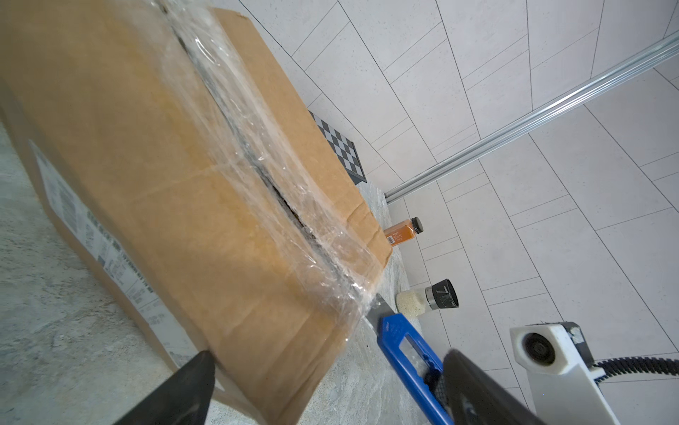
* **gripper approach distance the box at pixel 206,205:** 3 cm
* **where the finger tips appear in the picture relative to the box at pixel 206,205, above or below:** below
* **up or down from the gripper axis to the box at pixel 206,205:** up
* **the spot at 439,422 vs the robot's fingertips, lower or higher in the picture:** lower
